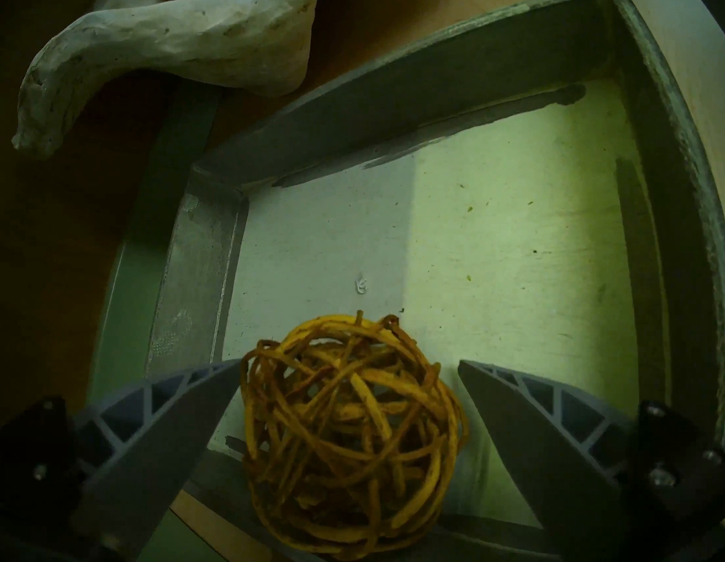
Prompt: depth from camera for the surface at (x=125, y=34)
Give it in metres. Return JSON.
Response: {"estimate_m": 0.097}

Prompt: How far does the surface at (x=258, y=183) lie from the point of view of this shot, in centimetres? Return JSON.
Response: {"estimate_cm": 24.1}

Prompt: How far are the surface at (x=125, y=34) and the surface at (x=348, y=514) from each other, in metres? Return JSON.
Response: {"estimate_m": 0.194}

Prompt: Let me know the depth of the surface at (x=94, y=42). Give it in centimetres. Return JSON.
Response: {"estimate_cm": 9.4}

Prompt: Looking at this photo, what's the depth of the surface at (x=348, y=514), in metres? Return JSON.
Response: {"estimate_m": 0.098}

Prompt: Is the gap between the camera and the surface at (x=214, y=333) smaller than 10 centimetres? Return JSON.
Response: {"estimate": false}

